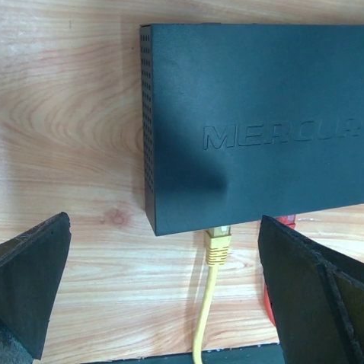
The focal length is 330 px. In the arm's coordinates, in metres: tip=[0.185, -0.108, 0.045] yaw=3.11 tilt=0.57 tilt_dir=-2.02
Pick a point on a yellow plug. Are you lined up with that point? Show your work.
Yellow plug: pixel (218, 244)
Spot straight below the gripper: (155, 209)
Gap right in the picture ≈ 0.041 m
Gap up in the picture ≈ -0.032 m
Picture right, in the arm's axes = (cos(yaw), sin(yaw)) = (cos(3.11), sin(3.11)) = (-1.000, 0.032)
Picture up, in the arm's axes = (-sin(yaw), cos(yaw)) = (-0.032, -1.000)
Move = gap right * picture right + gap up * picture up = 0.041 * (-1.000, 0.032) + (-0.032) * (-0.032, -1.000) = (-0.040, 0.033) m
Target = tip + move = (0.185, -0.108) + (-0.040, 0.033) = (0.145, -0.075) m
Distance to move = sqrt((-0.040)^2 + 0.033^2) = 0.052 m
Lined up (within 0.02 m)? 0.052 >= 0.02, so no
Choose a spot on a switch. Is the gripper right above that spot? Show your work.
Switch: pixel (294, 120)
Spot straight below the gripper: (155, 209)
Gap right in the picture ≈ 0.071 m
Gap up in the picture ≈ 0.041 m
Picture right, in the arm's axes = (cos(yaw), sin(yaw)) = (cos(3.11), sin(3.11)) = (-1.000, 0.032)
Picture up, in the arm's axes = (-sin(yaw), cos(yaw)) = (-0.032, -1.000)
Move = gap right * picture right + gap up * picture up = 0.071 * (-1.000, 0.032) + 0.041 * (-0.032, -1.000) = (-0.072, -0.039) m
Target = tip + move = (0.185, -0.108) + (-0.072, -0.039) = (0.113, -0.147) m
Distance to move = sqrt((-0.072)^2 + (-0.039)^2) = 0.082 m
Lined up (within 0.02 m)? 0.082 >= 0.02, so no
